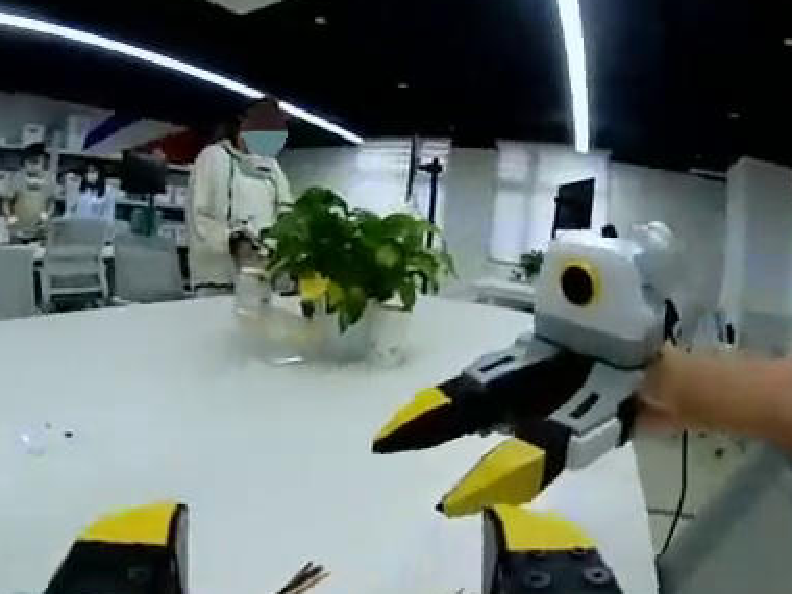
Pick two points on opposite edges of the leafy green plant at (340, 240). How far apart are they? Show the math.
Actual size ≈ 29.8 cm
Opposite edges: (292, 204), (416, 297)
Apparent size = √((416 − 292)² + (297 − 204)²) = 155 px
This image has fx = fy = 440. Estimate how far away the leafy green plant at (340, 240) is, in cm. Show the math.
Depth = focal length × actual size ÷ apparent size = 440 × 29.8 ÷ 155 = 84.6 cm
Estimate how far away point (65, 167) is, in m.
4.571
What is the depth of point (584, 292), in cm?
21.6
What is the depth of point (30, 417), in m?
0.425
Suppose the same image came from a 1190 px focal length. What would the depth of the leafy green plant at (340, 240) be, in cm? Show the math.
Depth = focal length × actual size ÷ apparent size = 1190 × 29.8 ÷ 155 = 228.8 cm
